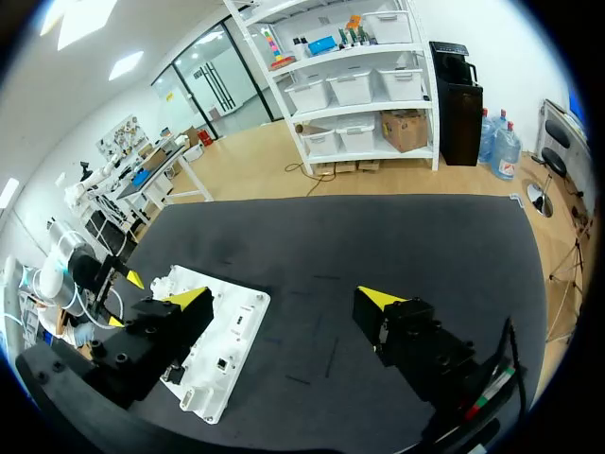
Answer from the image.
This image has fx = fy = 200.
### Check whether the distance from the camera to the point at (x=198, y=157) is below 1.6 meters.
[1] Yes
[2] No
2

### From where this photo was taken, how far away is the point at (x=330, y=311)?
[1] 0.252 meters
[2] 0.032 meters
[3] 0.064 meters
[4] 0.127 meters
1

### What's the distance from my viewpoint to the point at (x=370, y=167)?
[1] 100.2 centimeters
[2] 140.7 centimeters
2

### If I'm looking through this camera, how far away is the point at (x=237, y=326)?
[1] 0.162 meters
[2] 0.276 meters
2

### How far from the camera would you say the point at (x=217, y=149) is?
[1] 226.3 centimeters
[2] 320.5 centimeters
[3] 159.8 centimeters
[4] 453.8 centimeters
2

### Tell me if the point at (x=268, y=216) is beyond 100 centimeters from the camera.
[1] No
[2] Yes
1

